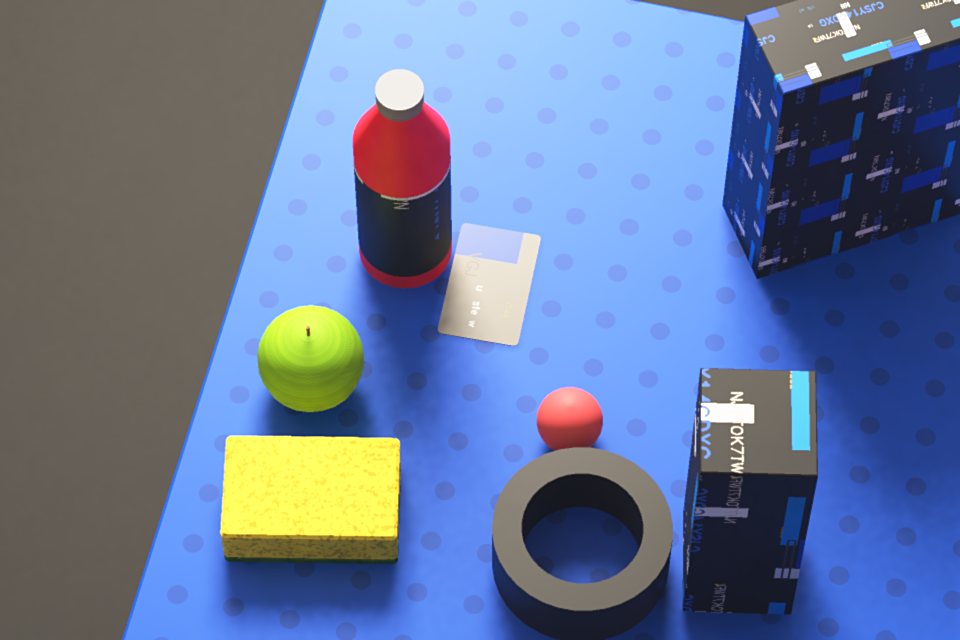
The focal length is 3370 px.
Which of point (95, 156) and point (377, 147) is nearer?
point (377, 147)

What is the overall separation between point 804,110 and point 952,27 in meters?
0.104

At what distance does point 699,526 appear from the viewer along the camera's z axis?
2.010m

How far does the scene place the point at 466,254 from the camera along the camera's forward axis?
7.361 ft

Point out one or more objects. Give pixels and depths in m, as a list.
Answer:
- bottle (403, 184): 2.118 m

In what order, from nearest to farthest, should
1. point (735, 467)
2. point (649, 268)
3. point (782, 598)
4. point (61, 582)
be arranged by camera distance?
1. point (735, 467)
2. point (782, 598)
3. point (649, 268)
4. point (61, 582)

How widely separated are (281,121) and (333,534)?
982 mm

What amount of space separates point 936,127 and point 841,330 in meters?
0.158

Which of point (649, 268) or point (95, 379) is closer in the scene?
point (649, 268)

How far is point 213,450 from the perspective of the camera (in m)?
2.173

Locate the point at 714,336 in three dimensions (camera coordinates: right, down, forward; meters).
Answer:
(0.154, 0.011, 2.214)

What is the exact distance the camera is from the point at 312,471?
2123mm

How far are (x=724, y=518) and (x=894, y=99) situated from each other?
0.965 ft

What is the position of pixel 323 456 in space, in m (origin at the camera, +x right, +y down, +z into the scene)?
(-0.099, 0.086, 2.128)

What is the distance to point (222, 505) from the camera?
211.3cm

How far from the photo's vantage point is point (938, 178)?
7.231 feet

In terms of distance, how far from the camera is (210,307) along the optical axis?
2.934 metres

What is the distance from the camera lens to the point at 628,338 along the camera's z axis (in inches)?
87.14
